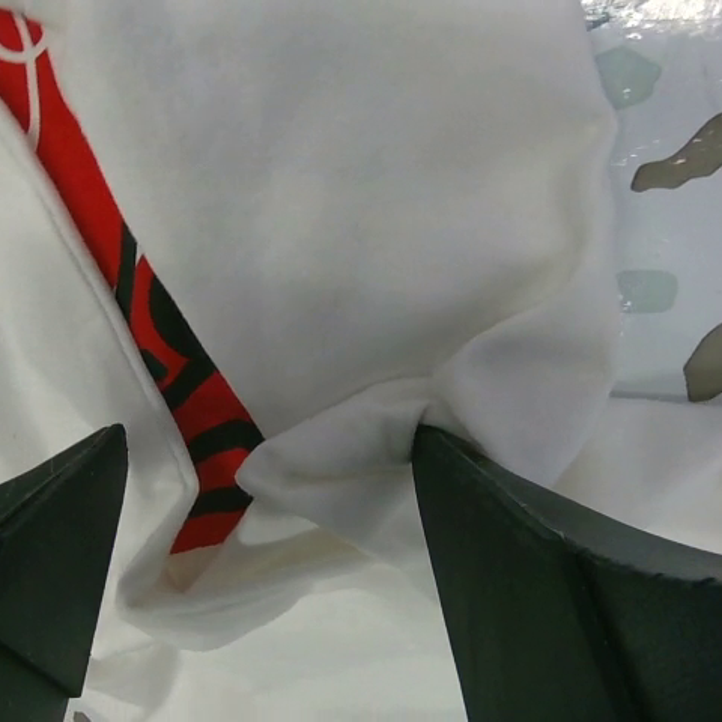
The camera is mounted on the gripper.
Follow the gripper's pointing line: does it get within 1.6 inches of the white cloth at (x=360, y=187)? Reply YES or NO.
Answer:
NO
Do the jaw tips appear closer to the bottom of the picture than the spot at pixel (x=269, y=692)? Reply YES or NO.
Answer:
NO
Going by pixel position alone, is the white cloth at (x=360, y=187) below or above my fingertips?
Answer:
above
